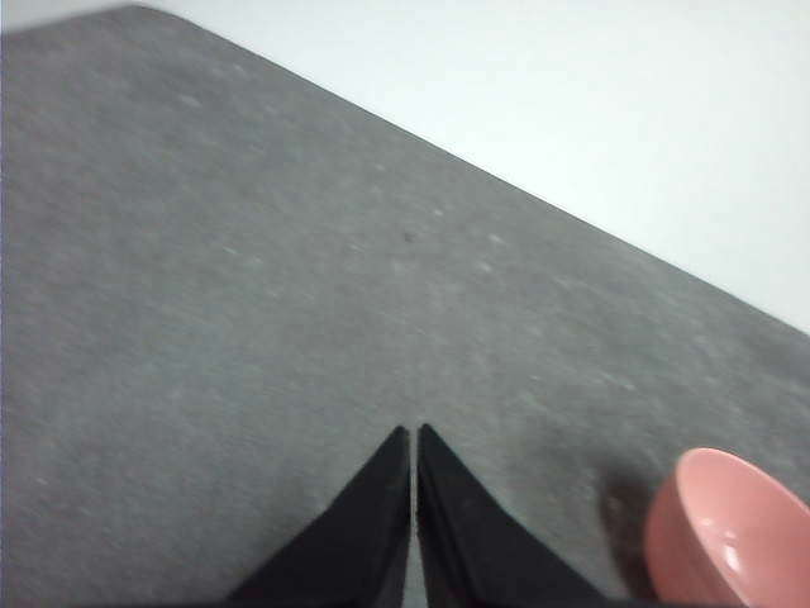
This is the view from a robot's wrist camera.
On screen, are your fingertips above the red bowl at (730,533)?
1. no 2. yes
2.
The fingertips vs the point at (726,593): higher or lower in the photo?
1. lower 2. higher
2.
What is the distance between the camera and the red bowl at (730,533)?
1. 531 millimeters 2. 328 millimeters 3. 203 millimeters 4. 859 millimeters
2.
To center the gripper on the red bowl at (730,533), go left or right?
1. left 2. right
2.
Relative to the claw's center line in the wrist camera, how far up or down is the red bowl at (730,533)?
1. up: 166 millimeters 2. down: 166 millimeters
2.
